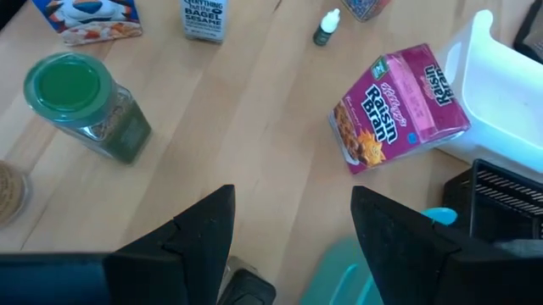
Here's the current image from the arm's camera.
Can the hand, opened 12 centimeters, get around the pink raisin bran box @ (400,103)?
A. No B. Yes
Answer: B. Yes
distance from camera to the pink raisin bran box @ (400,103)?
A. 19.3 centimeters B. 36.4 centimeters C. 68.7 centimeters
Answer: A. 19.3 centimeters
